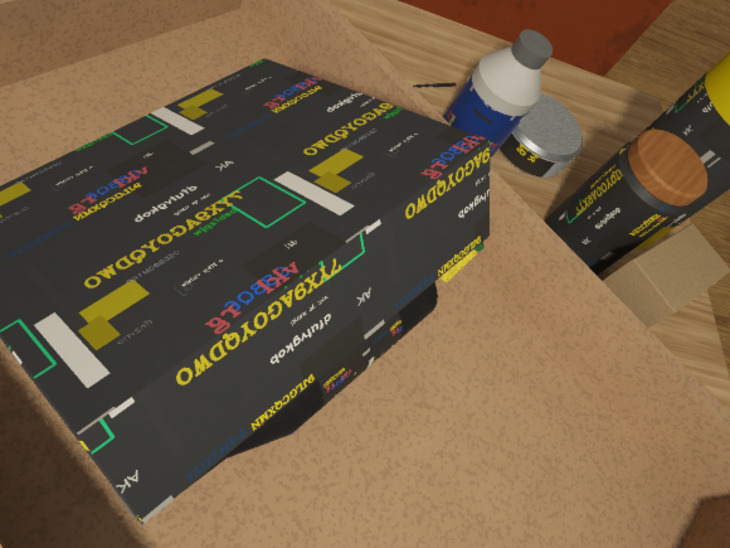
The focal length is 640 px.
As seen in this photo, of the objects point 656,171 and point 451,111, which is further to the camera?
point 451,111

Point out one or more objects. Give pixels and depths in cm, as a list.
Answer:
- jar (629, 198): 48.5 cm
- bottle (501, 90): 51.2 cm
- box (218, 262): 25.6 cm
- can (544, 140): 59.4 cm

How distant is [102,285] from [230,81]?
0.579 ft

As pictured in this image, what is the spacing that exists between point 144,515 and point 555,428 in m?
0.337

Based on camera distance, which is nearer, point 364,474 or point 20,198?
point 20,198

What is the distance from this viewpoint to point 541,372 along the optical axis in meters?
0.507

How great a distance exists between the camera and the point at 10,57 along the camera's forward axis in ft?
1.452

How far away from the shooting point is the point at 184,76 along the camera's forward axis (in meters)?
0.521

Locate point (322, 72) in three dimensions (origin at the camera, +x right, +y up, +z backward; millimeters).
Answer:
(-37, 175, -549)

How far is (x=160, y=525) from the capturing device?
1.191 ft

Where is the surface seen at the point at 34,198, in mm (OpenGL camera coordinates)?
(-160, 37, -310)

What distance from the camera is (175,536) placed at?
14.30 inches

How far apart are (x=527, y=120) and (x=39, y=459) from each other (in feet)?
1.584

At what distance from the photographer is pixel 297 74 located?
0.377 meters

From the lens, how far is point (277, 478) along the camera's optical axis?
39.7 centimetres

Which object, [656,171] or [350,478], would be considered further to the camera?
[656,171]

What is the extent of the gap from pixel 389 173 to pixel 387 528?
23.8cm

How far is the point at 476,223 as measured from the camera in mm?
323
